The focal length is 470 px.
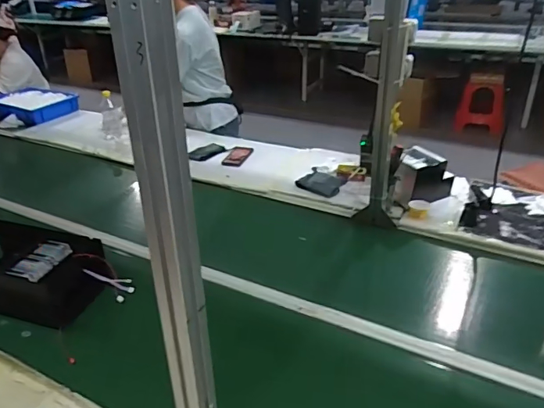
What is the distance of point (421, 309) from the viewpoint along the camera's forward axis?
1.360 m

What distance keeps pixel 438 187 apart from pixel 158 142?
1.159 meters

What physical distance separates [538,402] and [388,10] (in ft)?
2.896

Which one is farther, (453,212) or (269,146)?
(269,146)

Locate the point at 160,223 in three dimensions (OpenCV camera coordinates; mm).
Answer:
(-116, 21, 487)

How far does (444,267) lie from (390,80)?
54.6 centimetres

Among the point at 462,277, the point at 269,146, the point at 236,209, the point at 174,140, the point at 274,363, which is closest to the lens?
the point at 174,140

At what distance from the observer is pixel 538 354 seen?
4.040 feet

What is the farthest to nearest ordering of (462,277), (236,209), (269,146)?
(269,146), (236,209), (462,277)

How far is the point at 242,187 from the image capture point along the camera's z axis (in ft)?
5.289

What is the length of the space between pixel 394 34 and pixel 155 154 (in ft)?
2.924

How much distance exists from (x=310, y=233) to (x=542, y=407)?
0.735m

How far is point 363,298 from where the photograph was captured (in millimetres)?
1351

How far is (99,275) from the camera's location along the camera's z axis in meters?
1.172

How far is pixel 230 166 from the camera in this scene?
174.4cm

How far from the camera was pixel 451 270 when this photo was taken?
1.343 metres

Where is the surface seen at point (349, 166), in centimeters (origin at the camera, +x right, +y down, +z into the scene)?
(27.1, -13.2, 166.6)

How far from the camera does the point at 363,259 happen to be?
137.6 centimetres

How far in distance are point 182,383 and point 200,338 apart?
0.233 ft

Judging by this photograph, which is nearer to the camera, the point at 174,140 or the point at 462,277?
the point at 174,140

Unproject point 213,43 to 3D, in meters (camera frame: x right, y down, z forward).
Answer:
(-0.246, -0.676, 1.983)

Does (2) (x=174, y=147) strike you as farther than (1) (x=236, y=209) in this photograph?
No

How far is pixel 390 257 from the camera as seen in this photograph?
4.542ft
